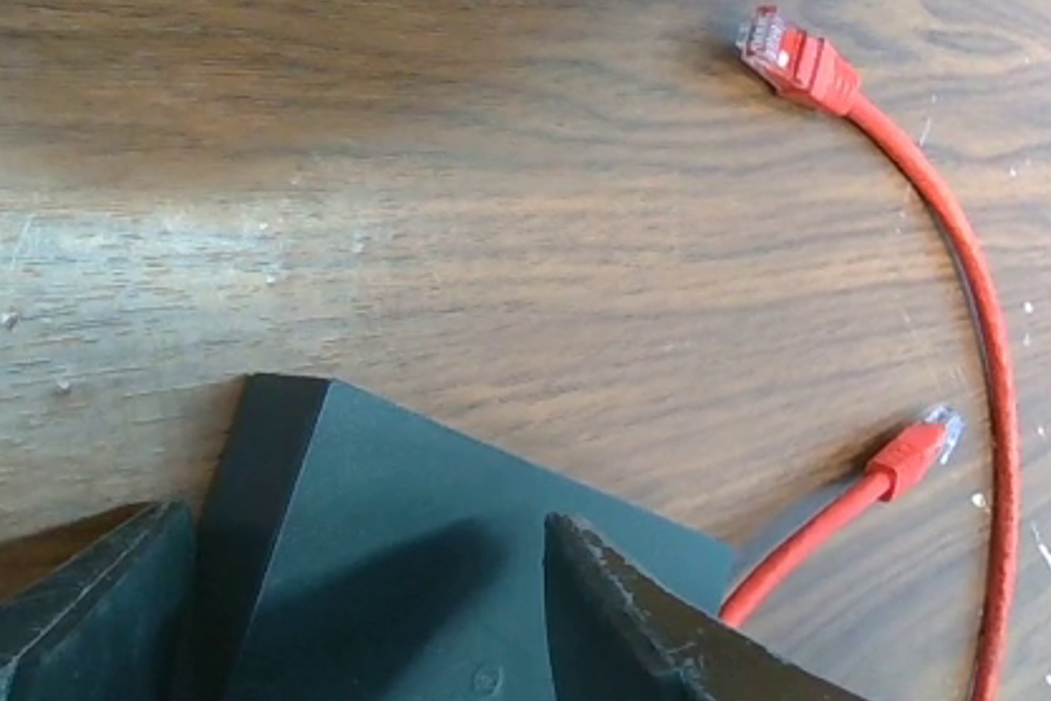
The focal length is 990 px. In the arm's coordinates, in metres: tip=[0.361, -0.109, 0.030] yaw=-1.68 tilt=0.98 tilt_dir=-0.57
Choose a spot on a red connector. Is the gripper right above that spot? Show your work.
Red connector: at (797, 61)
Where the gripper would land: (365, 533)
Error right in the picture ≈ 0.118 m
Error up in the picture ≈ 0.094 m
Picture right, in the arm's axes = (cos(yaw), sin(yaw)) = (cos(-1.68), sin(-1.68)) = (-0.109, -0.994)
Picture up, in the arm's axes = (-sin(yaw), cos(yaw)) = (0.994, -0.109)
Move = error right × picture right + error up × picture up = 0.118 × (-0.109, -0.994) + 0.094 × (0.994, -0.109) = (0.081, -0.128) m
New position = tip + move = (0.361, -0.109) + (0.081, -0.128) = (0.442, -0.237) m
Distance to move = √(0.081² + (-0.128)²) = 0.151 m
Lined up (within 0.02 m)? 0.151 ≥ 0.02, so no
